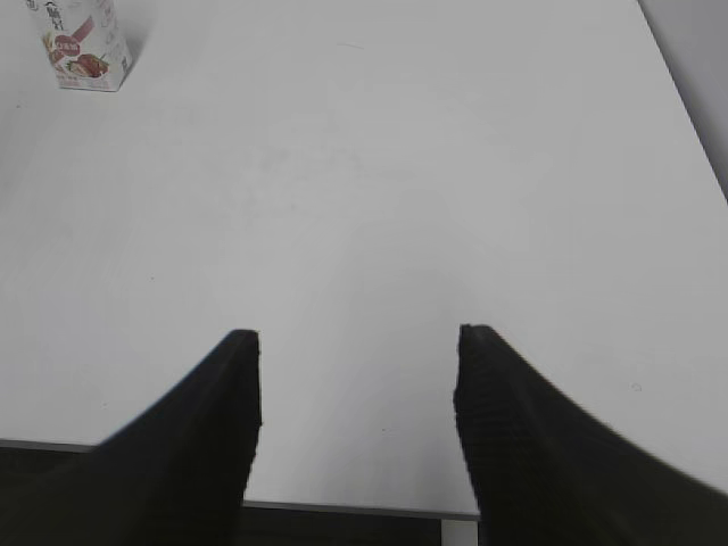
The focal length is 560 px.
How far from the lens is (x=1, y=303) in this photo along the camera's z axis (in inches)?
14.56

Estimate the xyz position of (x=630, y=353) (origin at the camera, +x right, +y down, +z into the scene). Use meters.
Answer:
(0.175, 0.067, 0.373)

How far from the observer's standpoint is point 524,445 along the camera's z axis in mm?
80

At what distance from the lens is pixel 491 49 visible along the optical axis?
1.840ft

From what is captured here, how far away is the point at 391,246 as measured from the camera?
0.414 metres

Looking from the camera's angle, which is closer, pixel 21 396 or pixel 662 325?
pixel 21 396

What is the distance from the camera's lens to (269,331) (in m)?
0.368

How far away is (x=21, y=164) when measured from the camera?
1.446 feet

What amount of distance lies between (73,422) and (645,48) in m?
0.602

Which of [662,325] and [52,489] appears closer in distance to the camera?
[52,489]

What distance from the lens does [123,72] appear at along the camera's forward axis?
1.611ft

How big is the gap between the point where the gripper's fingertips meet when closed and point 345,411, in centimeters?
23.1

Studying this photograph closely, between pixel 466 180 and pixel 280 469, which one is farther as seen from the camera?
pixel 466 180

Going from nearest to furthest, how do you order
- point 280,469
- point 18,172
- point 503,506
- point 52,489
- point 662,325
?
point 52,489
point 503,506
point 280,469
point 662,325
point 18,172

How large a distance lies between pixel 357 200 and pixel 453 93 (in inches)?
6.27

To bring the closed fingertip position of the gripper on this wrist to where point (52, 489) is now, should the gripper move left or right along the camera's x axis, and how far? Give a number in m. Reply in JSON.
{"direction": "left", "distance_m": 0.036}

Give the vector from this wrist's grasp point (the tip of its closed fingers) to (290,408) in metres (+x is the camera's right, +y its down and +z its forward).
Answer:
(-0.045, 0.070, 0.218)

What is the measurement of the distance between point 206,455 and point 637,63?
600mm

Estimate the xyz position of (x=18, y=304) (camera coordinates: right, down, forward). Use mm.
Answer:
(-229, 34, 371)

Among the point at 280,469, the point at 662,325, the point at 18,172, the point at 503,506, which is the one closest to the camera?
the point at 503,506

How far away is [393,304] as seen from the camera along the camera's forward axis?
38.6 centimetres

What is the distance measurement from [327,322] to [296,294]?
0.101 feet

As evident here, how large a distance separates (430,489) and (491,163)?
10.53 inches

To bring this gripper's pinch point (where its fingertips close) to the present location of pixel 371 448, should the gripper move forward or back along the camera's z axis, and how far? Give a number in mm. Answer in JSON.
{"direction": "forward", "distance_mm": 207}

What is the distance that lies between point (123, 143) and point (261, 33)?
0.611ft

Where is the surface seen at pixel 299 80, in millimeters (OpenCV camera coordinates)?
(-62, -159, 517)

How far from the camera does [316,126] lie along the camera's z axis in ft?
1.583
